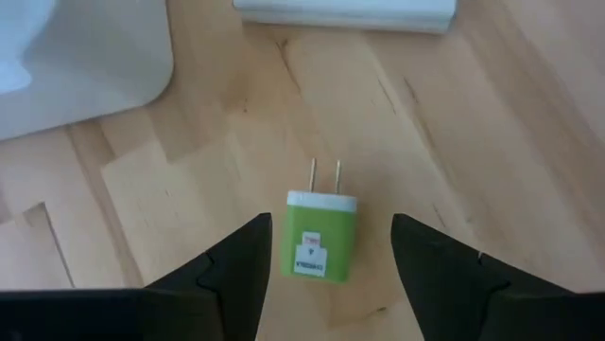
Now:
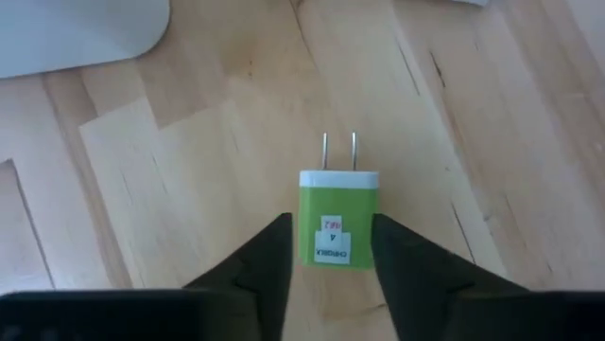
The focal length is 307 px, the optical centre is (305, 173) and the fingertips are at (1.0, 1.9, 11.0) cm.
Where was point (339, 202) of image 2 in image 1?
[320, 220]
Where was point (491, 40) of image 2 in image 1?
[456, 62]
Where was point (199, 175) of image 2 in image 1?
[207, 202]
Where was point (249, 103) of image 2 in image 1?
[247, 135]
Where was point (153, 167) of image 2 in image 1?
[166, 198]
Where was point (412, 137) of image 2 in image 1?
[394, 156]
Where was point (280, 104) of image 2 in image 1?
[274, 134]
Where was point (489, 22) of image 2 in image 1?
[452, 46]
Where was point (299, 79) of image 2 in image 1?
[289, 110]
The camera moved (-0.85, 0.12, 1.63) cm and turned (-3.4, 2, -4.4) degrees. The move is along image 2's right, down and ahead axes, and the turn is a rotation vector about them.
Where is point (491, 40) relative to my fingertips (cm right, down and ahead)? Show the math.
Match in image 1: (456, 62)
Lens distortion: small
Without the rotation = (456, 62) rotated by (3.4, -2, 4.4) degrees = (455, 55)
Disparity in x = 455 - 491 = -36 px
Pixels from centre = 455 - 305 = 150 px
Depth = (focal length * move right - pixels from centre * move ahead) / disparity = (307 * (-0.85) - 150 * 1.63) / (-36) = (-260.95 - 244.5) / (-36) = -505.45 / (-36) = 14.0 cm
Right of the camera = (x - centre x) * depth / focal length = (491 - 305) * 14.0 / 307 = 8.5 cm
Down from the camera = (y - centre y) * depth / focal length = (40 - 173) * 14.0 / 307 = -6.1 cm
From the fingertips = (right, down, depth) - fingertips = (8.5, -6.1, 14.0) - (1.0, 1.9, 11.0) = (7.5, -8.0, 3.0) cm
Is that point where the fingertips would close? no
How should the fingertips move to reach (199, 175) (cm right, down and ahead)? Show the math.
Match in image 1: (207, 202)
Lens distortion: small
Without the rotation = (207, 202) rotated by (3.4, -2, 4.4) degrees = (194, 176)
Disparity in x = 194 - 199 = -5 px, too small to triangulate
Depth ≈ 15.8 cm
Right of the camera = (x - centre x) * depth / focal length = (199 - 305) * 15.8 / 307 = -5.5 cm
Down from the camera = (y - centre y) * depth / focal length = (175 - 173) * 15.8 / 307 = 0.1 cm
From the fingertips = (right, down, depth) - fingertips = (-5.5, 0.1, 15.8) - (1.0, 1.9, 11.0) = (-6.5, -1.8, 4.8) cm
Is that point where the fingertips would close? no
